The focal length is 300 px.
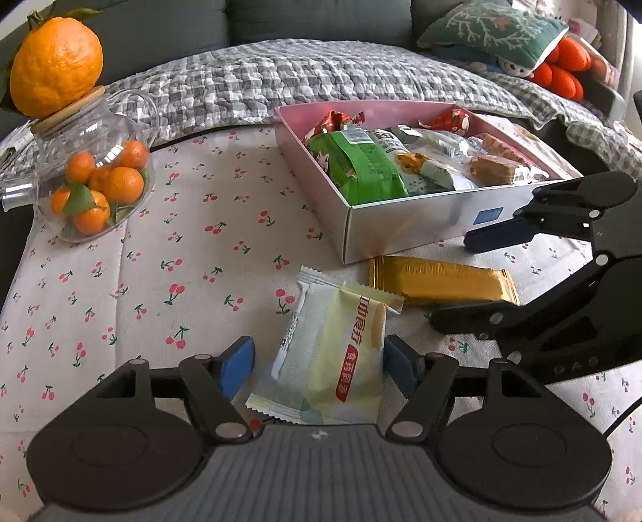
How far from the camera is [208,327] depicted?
0.170 meters

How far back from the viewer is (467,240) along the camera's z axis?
0.197 metres

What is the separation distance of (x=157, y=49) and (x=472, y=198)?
0.832 m

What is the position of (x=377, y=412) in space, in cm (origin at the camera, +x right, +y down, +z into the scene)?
(2.8, 6.5, 12.6)

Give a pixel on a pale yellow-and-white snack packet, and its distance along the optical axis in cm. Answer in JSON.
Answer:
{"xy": [332, 353], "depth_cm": 13.8}

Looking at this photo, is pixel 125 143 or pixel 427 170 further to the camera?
pixel 125 143

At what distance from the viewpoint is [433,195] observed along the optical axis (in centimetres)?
17.2

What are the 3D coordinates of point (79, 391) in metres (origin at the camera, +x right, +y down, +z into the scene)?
(-0.152, 0.076, 0.134)

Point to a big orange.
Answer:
(55,60)

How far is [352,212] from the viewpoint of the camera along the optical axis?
6.39 inches

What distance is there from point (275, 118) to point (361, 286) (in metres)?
0.212

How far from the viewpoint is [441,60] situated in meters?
0.683

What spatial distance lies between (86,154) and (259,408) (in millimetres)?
259

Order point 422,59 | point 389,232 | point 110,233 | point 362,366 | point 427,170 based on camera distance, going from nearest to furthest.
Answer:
point 362,366 → point 389,232 → point 427,170 → point 110,233 → point 422,59

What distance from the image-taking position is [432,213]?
0.184 m

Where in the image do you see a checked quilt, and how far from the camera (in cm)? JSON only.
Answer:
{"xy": [301, 80], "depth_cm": 33.3}

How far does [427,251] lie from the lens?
8.03 inches

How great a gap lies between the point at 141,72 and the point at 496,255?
2.786 feet

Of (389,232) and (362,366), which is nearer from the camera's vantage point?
(362,366)

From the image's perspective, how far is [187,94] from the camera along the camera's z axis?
300 millimetres

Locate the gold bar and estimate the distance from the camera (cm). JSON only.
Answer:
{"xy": [441, 281], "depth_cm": 17.4}
